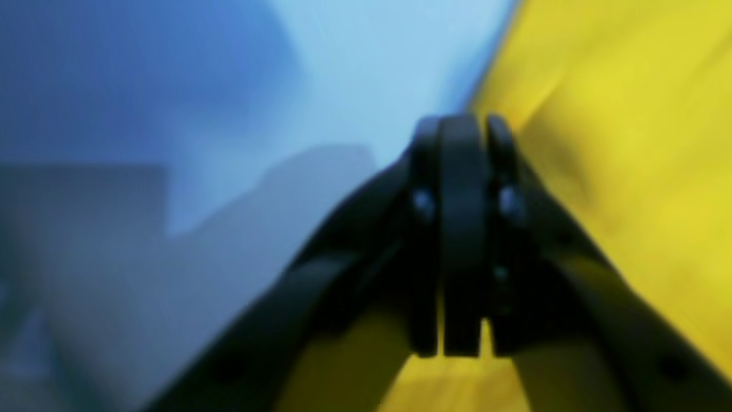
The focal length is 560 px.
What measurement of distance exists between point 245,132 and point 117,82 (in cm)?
3.8

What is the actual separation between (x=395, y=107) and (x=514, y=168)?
0.072 m

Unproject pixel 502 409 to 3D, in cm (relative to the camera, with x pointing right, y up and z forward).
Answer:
(4.4, -6.5, 17.6)

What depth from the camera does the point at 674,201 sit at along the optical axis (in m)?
0.160

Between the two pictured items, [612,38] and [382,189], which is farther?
[612,38]

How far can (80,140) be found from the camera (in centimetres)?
17.5

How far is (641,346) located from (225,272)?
13.7 centimetres

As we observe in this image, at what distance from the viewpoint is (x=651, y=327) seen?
0.216 feet

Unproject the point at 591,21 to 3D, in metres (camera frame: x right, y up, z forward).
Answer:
(0.067, 0.055, 0.156)

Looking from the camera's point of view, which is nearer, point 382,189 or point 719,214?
point 382,189

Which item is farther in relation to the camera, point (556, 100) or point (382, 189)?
point (556, 100)

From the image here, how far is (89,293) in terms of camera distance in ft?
0.598

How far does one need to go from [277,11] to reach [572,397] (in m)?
0.134

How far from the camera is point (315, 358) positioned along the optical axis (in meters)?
0.071

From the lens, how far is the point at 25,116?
17.6 cm

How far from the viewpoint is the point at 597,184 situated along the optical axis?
0.532ft

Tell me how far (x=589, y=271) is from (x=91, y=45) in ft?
0.507

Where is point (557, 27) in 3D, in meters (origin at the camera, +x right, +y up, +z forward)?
(0.057, 0.053, 0.157)

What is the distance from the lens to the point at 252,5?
16.6 cm

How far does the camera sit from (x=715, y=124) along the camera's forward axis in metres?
0.156
